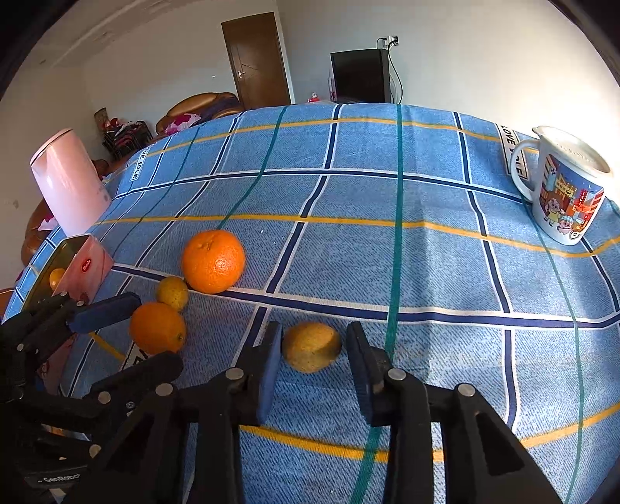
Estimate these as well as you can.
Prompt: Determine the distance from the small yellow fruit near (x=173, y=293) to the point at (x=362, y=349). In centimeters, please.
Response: Straight line: 12.8 cm.

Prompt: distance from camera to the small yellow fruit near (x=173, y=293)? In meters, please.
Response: It's 0.143 m away.

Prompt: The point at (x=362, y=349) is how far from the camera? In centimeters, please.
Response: It's about 9.3 cm away.

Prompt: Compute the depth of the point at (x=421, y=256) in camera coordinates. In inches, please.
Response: Estimated at 5.9 in.

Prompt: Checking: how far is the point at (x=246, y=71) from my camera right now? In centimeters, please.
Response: About 289.7 cm.

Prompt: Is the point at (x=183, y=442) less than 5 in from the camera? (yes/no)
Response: Yes.

